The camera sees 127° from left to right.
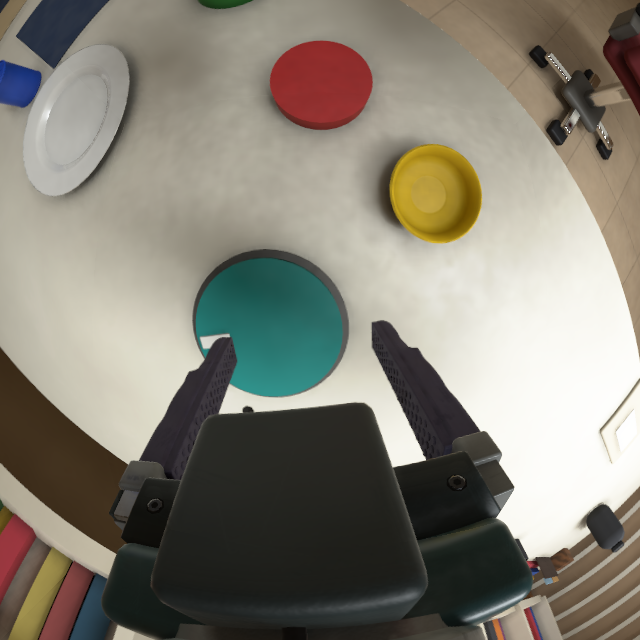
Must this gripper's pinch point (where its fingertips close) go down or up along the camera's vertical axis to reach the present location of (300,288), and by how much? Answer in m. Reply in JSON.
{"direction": "up", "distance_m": 0.046}

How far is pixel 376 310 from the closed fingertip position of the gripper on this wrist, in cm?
17.4

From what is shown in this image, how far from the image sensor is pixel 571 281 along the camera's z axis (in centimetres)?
30.9

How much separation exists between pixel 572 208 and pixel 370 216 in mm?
300

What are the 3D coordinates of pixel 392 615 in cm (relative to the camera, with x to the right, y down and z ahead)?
(0.9, 3.5, 2.1)

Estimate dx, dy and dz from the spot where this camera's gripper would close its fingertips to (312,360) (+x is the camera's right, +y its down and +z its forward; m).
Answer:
(0.001, 0.034, 0.163)

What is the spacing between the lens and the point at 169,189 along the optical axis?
270mm

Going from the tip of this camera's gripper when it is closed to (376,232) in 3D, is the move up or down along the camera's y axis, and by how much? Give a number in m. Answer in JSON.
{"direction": "up", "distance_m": 0.105}

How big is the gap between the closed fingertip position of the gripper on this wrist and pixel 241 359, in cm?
18.5

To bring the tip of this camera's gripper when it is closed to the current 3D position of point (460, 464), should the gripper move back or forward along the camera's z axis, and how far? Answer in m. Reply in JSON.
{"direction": "back", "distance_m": 0.113}

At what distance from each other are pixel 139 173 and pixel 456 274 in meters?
0.389

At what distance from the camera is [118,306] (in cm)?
31.9

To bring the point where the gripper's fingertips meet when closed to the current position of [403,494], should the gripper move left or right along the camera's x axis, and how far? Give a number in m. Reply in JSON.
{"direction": "right", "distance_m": 0.027}

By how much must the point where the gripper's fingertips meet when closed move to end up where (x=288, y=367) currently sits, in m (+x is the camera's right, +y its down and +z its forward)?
(-0.027, 0.043, 0.167)

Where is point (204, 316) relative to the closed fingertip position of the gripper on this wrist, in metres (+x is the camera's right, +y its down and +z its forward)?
(-0.121, -0.017, 0.143)

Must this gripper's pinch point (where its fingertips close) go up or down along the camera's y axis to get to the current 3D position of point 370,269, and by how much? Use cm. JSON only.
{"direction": "up", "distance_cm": 6.8}

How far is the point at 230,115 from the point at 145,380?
1.183 ft

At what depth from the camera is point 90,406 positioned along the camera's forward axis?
382 mm

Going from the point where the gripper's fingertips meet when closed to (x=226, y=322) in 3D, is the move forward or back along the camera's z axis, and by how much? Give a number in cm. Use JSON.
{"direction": "forward", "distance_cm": 14.6}

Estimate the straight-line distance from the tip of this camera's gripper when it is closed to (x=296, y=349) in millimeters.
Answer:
160
